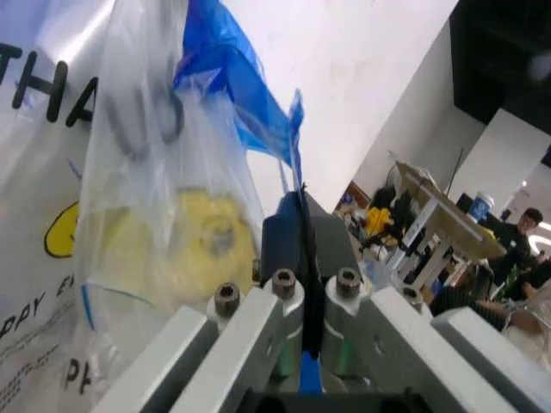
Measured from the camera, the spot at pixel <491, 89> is 472.0 centimetres away.
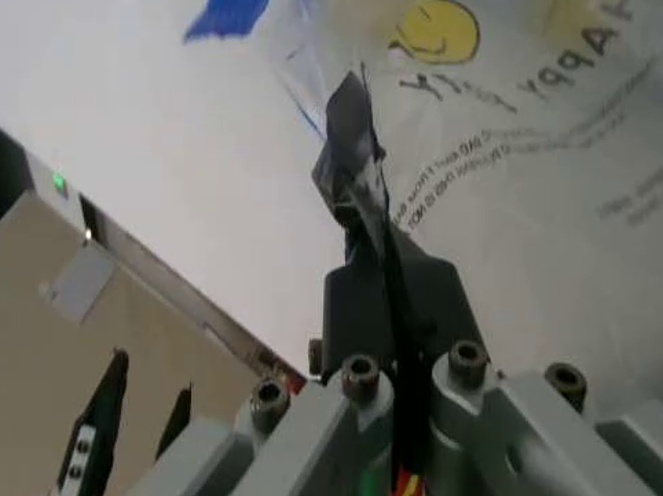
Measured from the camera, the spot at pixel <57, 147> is 92.3 centimetres away.
